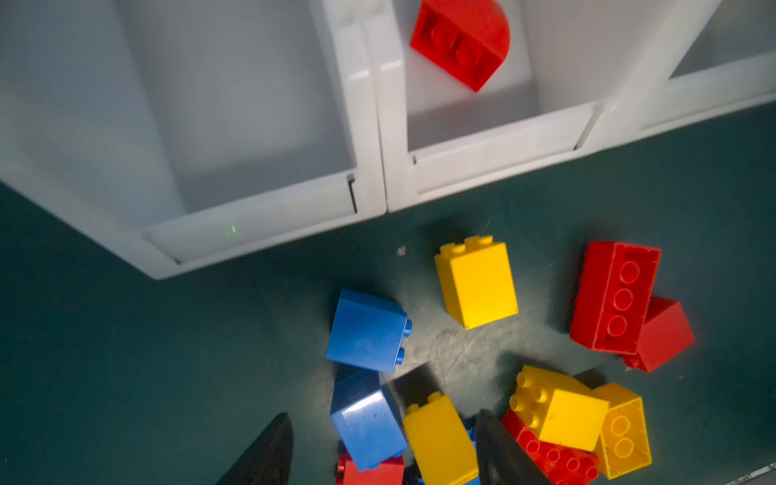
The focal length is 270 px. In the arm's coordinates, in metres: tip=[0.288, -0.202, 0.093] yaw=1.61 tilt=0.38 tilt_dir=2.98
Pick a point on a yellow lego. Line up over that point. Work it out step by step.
Yellow lego: pixel (473, 265)
Where the gripper would land: (373, 346)
Gap right in the picture: about 0.056 m
Gap up in the picture: about 0.042 m
Picture right, in the arm's axes = (cos(yaw), sin(yaw)) = (cos(1.61), sin(1.61)) = (-0.039, 0.999)
Picture up, in the arm's axes = (-sin(yaw), cos(yaw)) = (-0.999, -0.039)
Move = gap right * picture right + gap up * picture up = 0.056 * (-0.039, 0.999) + 0.042 * (-0.999, -0.039) = (-0.044, 0.054) m
Target = tip + move = (0.288, -0.202) + (-0.044, 0.054) = (0.244, -0.148) m
Distance to move = sqrt((-0.044)^2 + 0.054^2) = 0.070 m
Lined up before moving (within 0.02 m)? 0.070 >= 0.02, so no
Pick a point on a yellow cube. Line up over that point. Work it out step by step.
Yellow cube: pixel (559, 408)
Where the gripper would land: (373, 346)
Gap right in the picture: about 0.114 m
Gap up in the picture: about -0.043 m
Picture right, in the arm's axes = (cos(yaw), sin(yaw)) = (cos(1.61), sin(1.61)) = (-0.039, 0.999)
Picture up, in the arm's axes = (-sin(yaw), cos(yaw)) = (-0.999, -0.039)
Move = gap right * picture right + gap up * picture up = 0.114 * (-0.039, 0.999) + (-0.043) * (-0.999, -0.039) = (0.039, 0.116) m
Target = tip + move = (0.288, -0.202) + (0.039, 0.116) = (0.327, -0.086) m
Distance to move = sqrt(0.039^2 + 0.116^2) = 0.122 m
Lined up before moving (within 0.02 m)? 0.122 >= 0.02, so no
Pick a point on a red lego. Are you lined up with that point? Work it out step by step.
Red lego: pixel (621, 266)
Where the gripper would land: (373, 346)
Gap right in the picture: about 0.157 m
Gap up in the picture: about 0.038 m
Picture right, in the arm's axes = (cos(yaw), sin(yaw)) = (cos(1.61), sin(1.61)) = (-0.039, 0.999)
Picture up, in the arm's axes = (-sin(yaw), cos(yaw)) = (-0.999, -0.039)
Move = gap right * picture right + gap up * picture up = 0.157 * (-0.039, 0.999) + 0.038 * (-0.999, -0.039) = (-0.044, 0.155) m
Target = tip + move = (0.288, -0.202) + (-0.044, 0.155) = (0.244, -0.047) m
Distance to move = sqrt((-0.044)^2 + 0.155^2) = 0.161 m
Lined up (within 0.02 m)? 0.161 >= 0.02, so no
